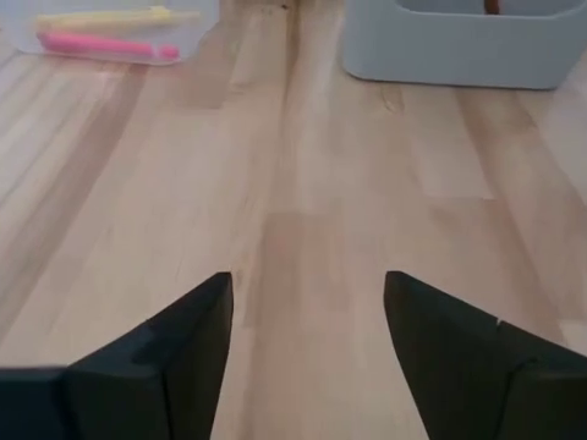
<question>What depth does the camera see the surface at (296, 132) at?</question>
<answer>280 mm</answer>
<question>Estimate the real-world distance between the surface at (5, 286) and the surface at (119, 176).</question>
<answer>90 mm</answer>
<question>Determine the distance from the surface at (78, 88) to the surface at (296, 132).</question>
<answer>188 mm</answer>
<question>the surface at (119, 176) further from lens than the surface at (384, 392)
Yes or no?</question>
<answer>Yes</answer>
<question>For my depth test, please say which of the surface at (5, 286) and the surface at (494, 336) is the farther object.</question>
<answer>The surface at (5, 286)</answer>
<question>Give me the depth of the surface at (78, 88).</question>
<answer>316 mm</answer>
<question>I'd like the distance from the camera to the surface at (103, 207).</question>
<answer>228 mm</answer>
